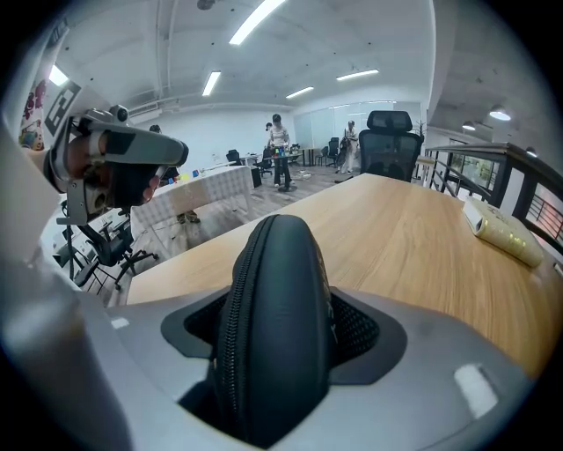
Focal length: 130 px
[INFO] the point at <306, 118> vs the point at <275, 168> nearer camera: The point at <275, 168>.
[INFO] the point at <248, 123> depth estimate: 4.44 m.
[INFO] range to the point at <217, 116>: 3.72 m.
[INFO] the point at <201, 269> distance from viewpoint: 0.16 m.
